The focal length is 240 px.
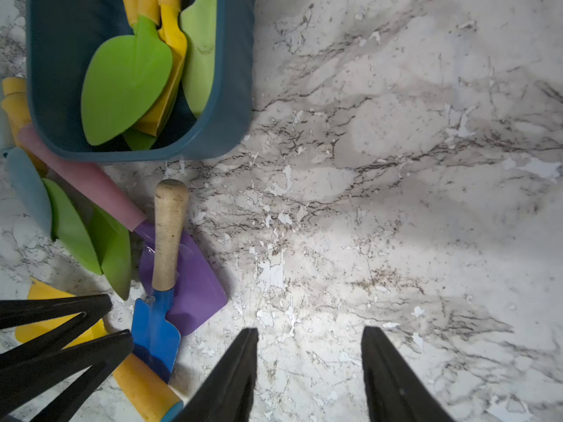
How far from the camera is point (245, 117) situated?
188mm

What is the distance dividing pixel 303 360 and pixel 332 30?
25.0cm

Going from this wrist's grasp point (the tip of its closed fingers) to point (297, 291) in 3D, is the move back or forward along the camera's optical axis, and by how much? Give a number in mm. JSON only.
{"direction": "forward", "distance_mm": 101}

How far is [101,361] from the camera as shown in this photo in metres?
0.142

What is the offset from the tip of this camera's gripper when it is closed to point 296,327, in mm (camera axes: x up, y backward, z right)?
(-40, -103, 3)

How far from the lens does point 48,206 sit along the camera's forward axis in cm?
24.2

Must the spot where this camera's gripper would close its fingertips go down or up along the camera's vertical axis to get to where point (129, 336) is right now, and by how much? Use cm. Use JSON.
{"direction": "down", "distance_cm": 2.3}

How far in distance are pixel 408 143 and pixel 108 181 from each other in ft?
0.773

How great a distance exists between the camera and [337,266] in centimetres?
18.5

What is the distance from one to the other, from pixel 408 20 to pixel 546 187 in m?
0.143

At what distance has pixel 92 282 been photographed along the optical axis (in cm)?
27.2

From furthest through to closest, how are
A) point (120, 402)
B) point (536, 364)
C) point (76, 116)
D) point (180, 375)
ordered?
point (120, 402) → point (180, 375) → point (76, 116) → point (536, 364)

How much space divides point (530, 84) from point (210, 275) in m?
0.267

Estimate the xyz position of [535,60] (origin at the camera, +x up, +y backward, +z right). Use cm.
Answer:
(9.3, -13.9, 16.7)

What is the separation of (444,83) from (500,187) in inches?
3.08

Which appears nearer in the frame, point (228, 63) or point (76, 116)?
point (228, 63)

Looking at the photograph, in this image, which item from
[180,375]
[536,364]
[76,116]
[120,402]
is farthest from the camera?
[120,402]

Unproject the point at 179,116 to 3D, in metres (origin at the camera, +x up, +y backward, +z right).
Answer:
(0.080, -0.225, -0.091)

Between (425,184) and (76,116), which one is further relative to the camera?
(76,116)

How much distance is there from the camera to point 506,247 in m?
0.147

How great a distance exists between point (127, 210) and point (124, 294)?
0.247 feet

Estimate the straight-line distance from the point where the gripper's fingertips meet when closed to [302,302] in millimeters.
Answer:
103

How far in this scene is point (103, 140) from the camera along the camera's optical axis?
0.200 metres

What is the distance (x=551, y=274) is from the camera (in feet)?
0.455

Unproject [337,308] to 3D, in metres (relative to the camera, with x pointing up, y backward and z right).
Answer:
(-0.073, -0.186, 0.046)

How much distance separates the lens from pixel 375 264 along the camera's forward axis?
0.175 m

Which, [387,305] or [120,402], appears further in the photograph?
[120,402]
